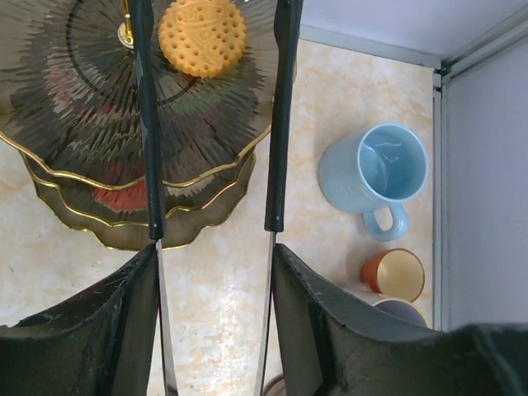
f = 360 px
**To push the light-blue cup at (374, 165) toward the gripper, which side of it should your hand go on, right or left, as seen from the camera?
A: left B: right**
B

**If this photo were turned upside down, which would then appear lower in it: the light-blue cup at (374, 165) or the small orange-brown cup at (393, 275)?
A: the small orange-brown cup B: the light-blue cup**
B

